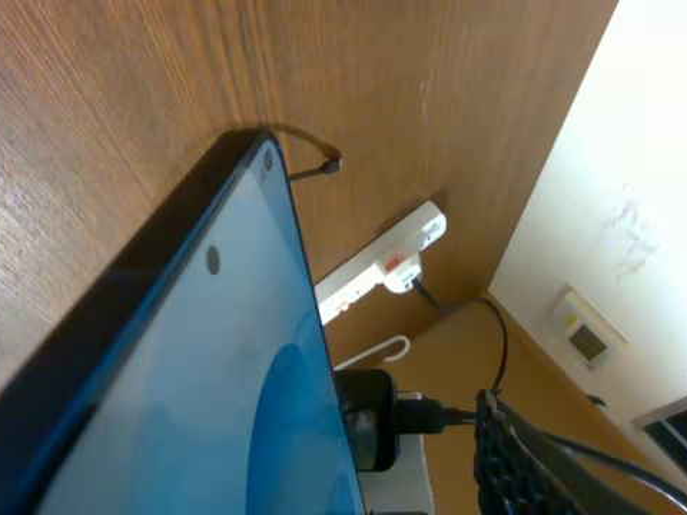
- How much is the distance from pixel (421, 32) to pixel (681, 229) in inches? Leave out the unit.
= 16
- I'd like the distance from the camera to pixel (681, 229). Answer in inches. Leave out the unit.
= 21
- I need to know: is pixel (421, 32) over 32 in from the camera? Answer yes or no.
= no
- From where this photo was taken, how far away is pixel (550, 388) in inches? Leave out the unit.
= 36
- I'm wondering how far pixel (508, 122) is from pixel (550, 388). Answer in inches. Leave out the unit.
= 25
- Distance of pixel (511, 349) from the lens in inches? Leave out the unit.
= 38
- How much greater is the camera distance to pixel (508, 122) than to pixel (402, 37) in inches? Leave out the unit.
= 7
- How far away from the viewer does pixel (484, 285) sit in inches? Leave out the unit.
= 38
